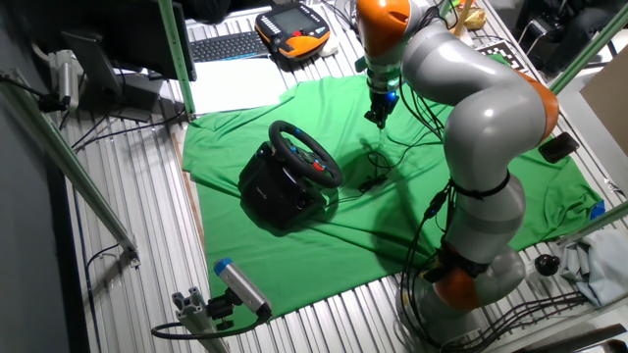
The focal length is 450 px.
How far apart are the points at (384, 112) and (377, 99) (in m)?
0.06
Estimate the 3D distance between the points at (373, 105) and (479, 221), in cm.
49.7
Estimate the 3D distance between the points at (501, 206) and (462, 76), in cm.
25.8
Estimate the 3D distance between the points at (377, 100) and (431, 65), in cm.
34.9
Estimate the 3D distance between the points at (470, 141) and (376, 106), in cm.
50.7
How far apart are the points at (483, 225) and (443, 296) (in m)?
0.20
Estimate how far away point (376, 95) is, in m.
1.21
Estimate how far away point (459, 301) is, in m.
0.95
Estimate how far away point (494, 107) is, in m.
0.76
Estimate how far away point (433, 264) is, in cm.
99.0
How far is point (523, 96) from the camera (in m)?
0.77
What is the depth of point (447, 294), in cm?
95.6
